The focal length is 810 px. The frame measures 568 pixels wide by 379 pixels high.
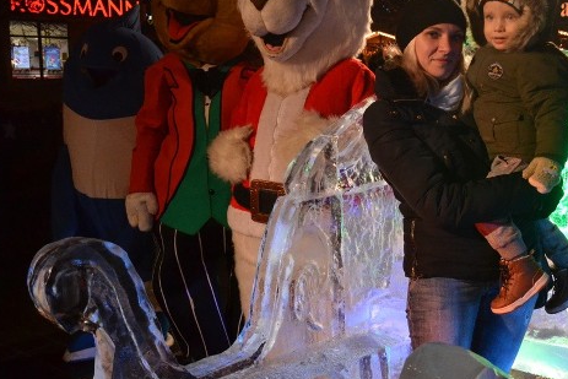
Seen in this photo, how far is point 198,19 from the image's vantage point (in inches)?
147

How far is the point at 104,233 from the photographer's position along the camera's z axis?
4.54 m

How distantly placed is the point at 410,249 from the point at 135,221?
173 centimetres

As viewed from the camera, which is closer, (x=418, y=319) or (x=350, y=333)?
(x=418, y=319)

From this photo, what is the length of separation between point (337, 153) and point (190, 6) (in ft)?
5.00

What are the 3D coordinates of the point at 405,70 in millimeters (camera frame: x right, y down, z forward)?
(312, -305, 2079)

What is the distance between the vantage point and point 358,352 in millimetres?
2557

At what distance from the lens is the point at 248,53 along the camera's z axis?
3.82 m

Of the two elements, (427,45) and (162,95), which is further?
(162,95)

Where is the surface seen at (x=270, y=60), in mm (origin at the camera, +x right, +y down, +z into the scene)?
(-52, -509, 3245)

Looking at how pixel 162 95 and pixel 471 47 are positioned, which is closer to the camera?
pixel 471 47

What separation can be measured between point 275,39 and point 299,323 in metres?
1.20

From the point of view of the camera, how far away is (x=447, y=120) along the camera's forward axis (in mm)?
2116

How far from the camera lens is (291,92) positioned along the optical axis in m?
3.18

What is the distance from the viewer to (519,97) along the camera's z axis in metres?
2.13

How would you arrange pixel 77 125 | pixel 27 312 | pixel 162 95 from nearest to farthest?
pixel 162 95 < pixel 77 125 < pixel 27 312

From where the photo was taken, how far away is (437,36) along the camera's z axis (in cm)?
208

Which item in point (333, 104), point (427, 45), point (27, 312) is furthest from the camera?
point (27, 312)

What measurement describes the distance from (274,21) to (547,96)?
128 centimetres

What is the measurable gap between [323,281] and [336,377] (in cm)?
30

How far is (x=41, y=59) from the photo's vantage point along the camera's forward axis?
25.2m

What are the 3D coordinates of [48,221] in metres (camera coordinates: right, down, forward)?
(-2.49, 0.34, 8.75)

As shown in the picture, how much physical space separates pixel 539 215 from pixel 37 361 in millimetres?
3343
